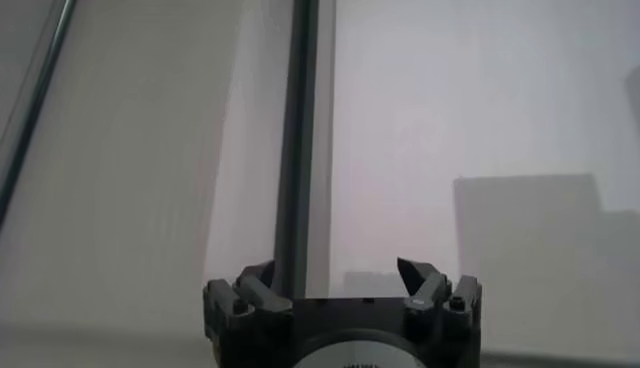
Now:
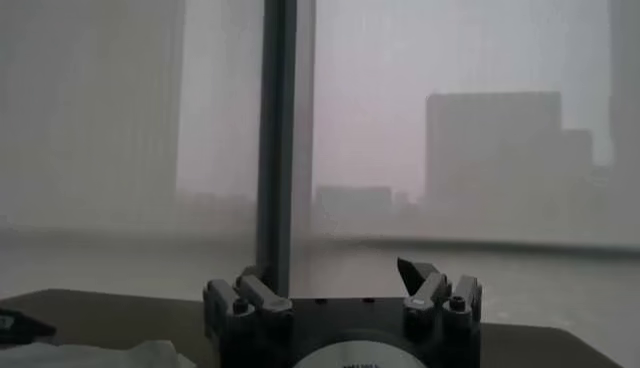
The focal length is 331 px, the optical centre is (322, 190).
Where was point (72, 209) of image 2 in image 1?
[88, 304]
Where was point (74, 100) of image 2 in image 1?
[108, 198]
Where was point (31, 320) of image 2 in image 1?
out of view
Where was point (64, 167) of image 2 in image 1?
[88, 261]
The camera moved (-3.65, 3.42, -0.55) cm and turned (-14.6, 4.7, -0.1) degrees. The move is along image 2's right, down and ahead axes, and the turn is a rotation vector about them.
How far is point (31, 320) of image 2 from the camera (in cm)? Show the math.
In image 1: out of view, so can't triangulate
Depth ≈ 30.6 cm
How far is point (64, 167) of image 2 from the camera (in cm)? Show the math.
In image 1: (88, 261)
Lens distortion: small
With the camera's turn undone = (88, 261) rotated by (14.6, -4.7, 0.1) degrees = (51, 177)
Parallax in x = 51 - 64 = -13 px
Pixels from centre = 51 - 322 = -271 px
Depth = (focal length * move right - pixels from centre * move ahead) / parallax = (331 * (-3.65) - (-271) * (-0.55)) / (-13) = (-1208.15 - 149.05) / (-13) = -1357.2 / (-13) = 104.4 cm
